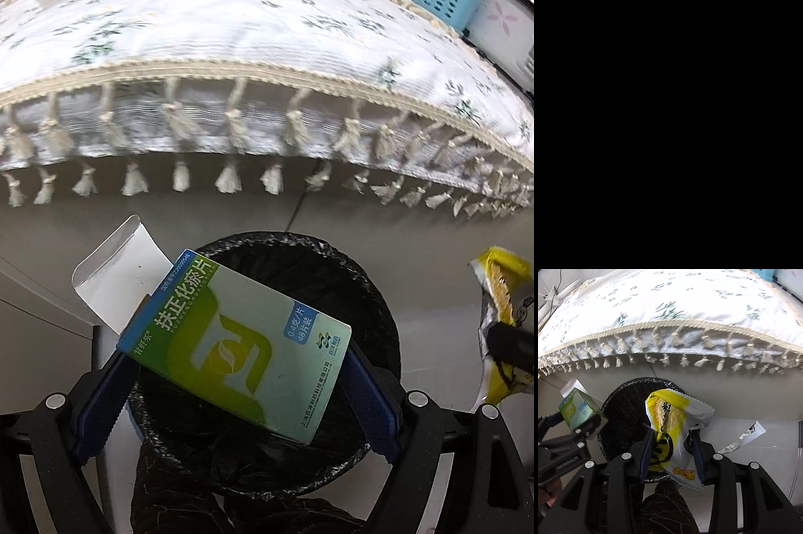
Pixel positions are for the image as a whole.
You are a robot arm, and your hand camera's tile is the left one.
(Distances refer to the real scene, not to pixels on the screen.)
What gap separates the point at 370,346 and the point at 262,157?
0.247 m

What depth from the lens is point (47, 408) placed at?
0.182 ft

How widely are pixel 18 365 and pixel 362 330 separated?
1.808 feet

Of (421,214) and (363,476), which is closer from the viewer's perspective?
(421,214)

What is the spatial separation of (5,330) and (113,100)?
1.464 feet

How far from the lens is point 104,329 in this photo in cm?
76.4

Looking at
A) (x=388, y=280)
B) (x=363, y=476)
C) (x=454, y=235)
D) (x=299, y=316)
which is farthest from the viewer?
(x=363, y=476)

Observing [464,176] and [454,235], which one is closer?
[464,176]

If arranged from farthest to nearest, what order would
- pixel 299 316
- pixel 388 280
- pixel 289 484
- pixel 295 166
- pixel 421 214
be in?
pixel 388 280 > pixel 421 214 > pixel 289 484 > pixel 295 166 > pixel 299 316

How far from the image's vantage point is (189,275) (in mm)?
100

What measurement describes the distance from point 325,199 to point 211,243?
0.402 ft

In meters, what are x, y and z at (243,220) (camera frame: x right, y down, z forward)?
(-0.023, -0.045, 0.275)

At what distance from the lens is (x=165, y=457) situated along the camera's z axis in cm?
20.5

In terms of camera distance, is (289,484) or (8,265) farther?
(8,265)

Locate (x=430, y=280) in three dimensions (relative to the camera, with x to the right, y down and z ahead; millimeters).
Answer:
(351, 28, 535)

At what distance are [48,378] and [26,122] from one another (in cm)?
56.0

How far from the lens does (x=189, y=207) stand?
0.789ft

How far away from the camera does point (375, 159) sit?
163mm

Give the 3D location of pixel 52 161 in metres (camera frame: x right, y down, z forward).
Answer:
(-0.124, -0.063, 0.123)

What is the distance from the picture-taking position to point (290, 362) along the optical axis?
9.3 cm

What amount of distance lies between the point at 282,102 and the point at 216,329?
10.7 cm

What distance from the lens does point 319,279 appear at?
1.119ft

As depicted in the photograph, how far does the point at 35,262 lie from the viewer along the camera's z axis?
29.9 centimetres
